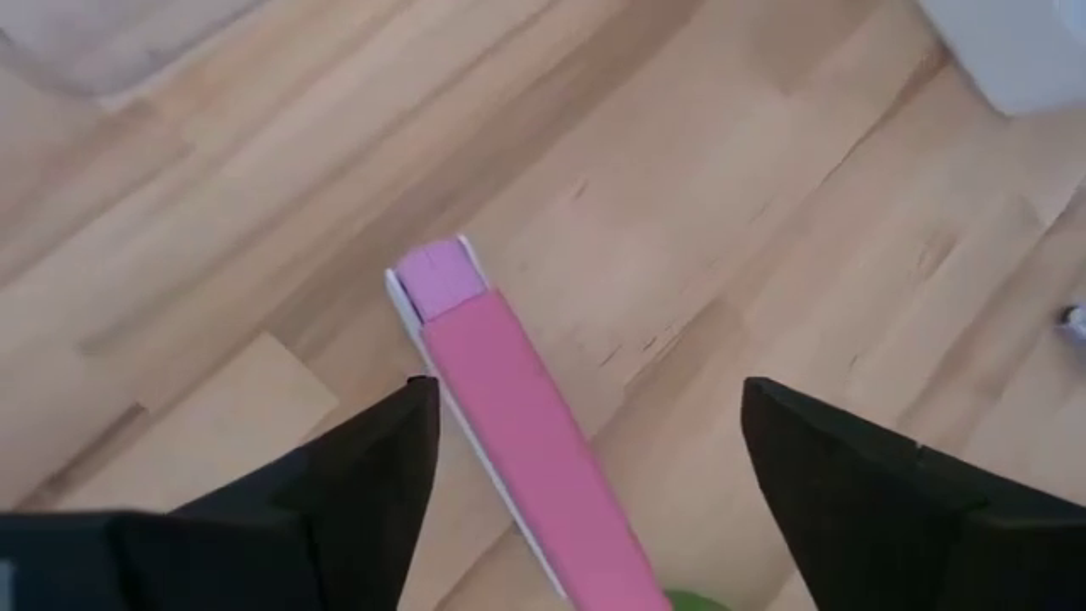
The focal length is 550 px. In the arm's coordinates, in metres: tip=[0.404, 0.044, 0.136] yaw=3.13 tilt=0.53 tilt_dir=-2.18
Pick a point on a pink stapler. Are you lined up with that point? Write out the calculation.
Pink stapler: pixel (503, 397)
Spot straight below the gripper: (503, 386)
Gap right in the picture ≈ -0.001 m
Gap up in the picture ≈ -0.004 m
Picture right, in the arm's axes = (cos(yaw), sin(yaw)) = (cos(3.13), sin(3.13)) = (-1.000, 0.012)
Picture up, in the arm's axes = (-sin(yaw), cos(yaw)) = (-0.012, -1.000)
Move = gap right × picture right + gap up × picture up = -0.001 × (-1.000, 0.012) + (-0.004) × (-0.012, -1.000) = (0.001, 0.004) m
New position = tip + move = (0.404, 0.044) + (0.001, 0.004) = (0.405, 0.048) m
Length of the move = √(0.001² + 0.004²) = 0.004 m
Lined up (within 0.02 m)? 0.004 < 0.02, so yes
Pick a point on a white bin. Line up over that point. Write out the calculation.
White bin: pixel (1015, 39)
Spot straight below the gripper: (503, 386)
Gap right in the picture ≈ 0.291 m
Gap up in the picture ≈ 0.183 m
Picture right, in the arm's axes = (cos(yaw), sin(yaw)) = (cos(3.13), sin(3.13)) = (-1.000, 0.012)
Picture up, in the arm's axes = (-sin(yaw), cos(yaw)) = (-0.012, -1.000)
Move = gap right × picture right + gap up × picture up = 0.291 × (-1.000, 0.012) + 0.183 × (-0.012, -1.000) = (-0.293, -0.180) m
New position = tip + move = (0.404, 0.044) + (-0.293, -0.180) = (0.111, -0.136) m
Length of the move = √((-0.293)² + (-0.180)²) = 0.344 m
Lined up before moving (within 0.02 m)? 0.344 ≥ 0.02, so no
